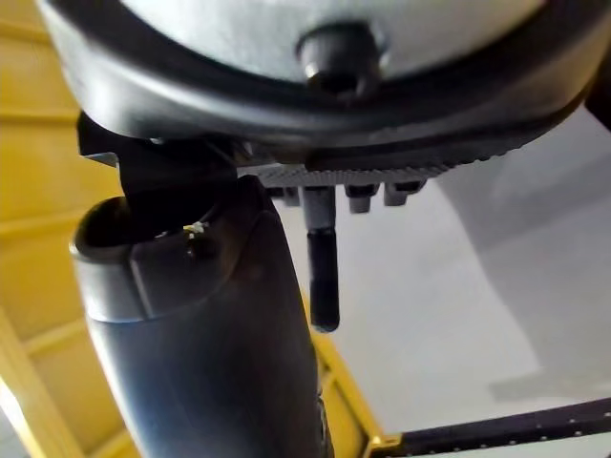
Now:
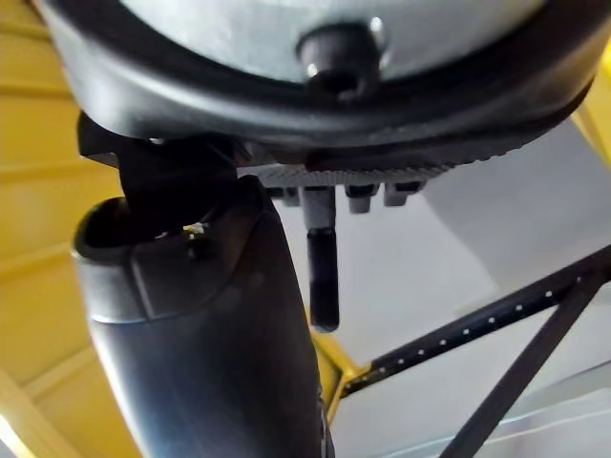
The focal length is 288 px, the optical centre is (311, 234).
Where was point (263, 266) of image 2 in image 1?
on the gripper
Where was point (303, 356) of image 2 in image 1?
on the gripper
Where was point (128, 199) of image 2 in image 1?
on the gripper
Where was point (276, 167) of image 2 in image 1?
on the gripper
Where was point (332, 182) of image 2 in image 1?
on the gripper
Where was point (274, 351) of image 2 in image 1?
on the gripper
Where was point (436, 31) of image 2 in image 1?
on the gripper
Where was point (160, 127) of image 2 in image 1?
on the gripper
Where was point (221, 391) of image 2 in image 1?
on the gripper
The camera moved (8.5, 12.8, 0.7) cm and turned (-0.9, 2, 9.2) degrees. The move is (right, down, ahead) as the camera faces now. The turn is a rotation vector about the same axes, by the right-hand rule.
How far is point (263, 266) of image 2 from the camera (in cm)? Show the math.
Same point in image 1: it moves with the camera, so can't triangulate
Depth ≈ 6.5 cm
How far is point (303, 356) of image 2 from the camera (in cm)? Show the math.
Same point in image 1: it moves with the camera, so can't triangulate
Depth ≈ 7.5 cm
